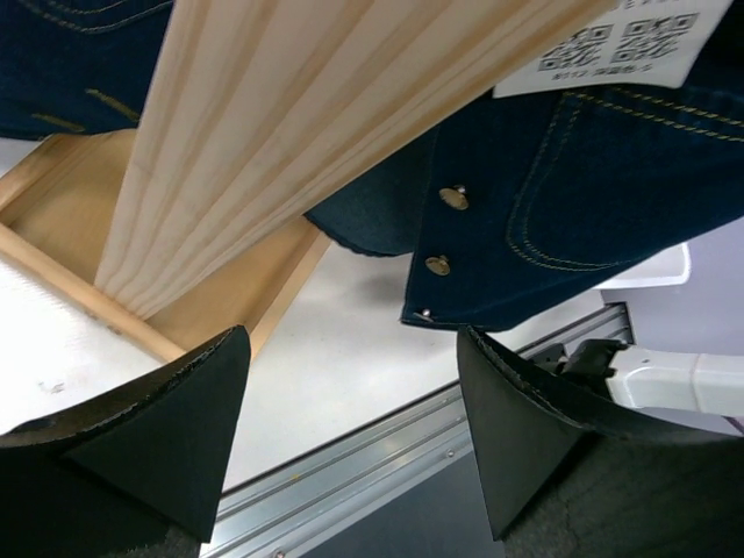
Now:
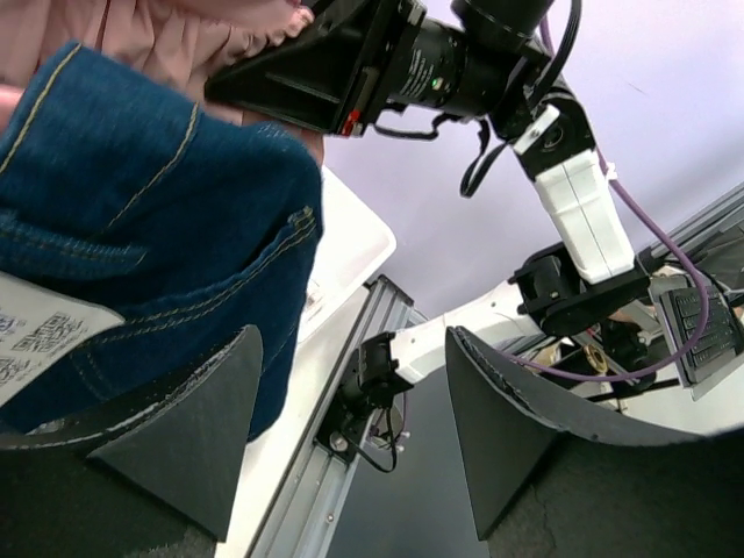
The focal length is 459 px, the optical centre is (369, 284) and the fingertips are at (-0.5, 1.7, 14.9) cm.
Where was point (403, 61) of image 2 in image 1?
out of view
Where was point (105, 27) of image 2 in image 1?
out of view
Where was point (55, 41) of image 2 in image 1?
out of view
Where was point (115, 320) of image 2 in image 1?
[672, 81]
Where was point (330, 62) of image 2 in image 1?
out of view
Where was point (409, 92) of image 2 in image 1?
out of view
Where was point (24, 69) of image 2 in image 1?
out of view
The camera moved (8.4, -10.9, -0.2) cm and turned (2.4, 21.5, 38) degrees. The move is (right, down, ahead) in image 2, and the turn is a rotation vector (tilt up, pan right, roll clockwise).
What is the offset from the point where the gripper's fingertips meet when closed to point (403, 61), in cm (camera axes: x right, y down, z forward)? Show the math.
Same point in image 1: out of view, so can't triangulate
Depth by eye ≈ 27.6 cm
Right of the camera = (x − centre x) × depth / focal length = (403 − 369) × 27.6 / 459 = 2.0 cm
Down from the camera = (y − centre y) × depth / focal length = (61 − 284) × 27.6 / 459 = -13.4 cm
Offset = (right, down, depth) − fingertips = (2.0, -13.4, 27.6) − (-0.5, 1.7, 14.9) = (2.5, -15.1, 12.7) cm
Between the fingers? no
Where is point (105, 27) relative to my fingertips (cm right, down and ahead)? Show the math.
Same point in image 1: out of view, so can't triangulate
Depth by eye ≈ 21.0 cm
Right of the camera ≈ -12.3 cm
Down from the camera ≈ -11.9 cm
Offset = (right, down, depth) − fingertips = (-12.3, -11.9, 21.0) − (-0.5, 1.7, 14.9) = (-11.8, -13.6, 6.1) cm
Between the fingers? no
